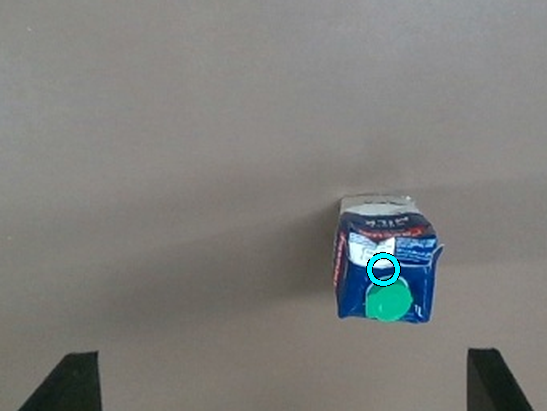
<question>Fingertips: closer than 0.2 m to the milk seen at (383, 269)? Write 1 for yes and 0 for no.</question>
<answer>0</answer>
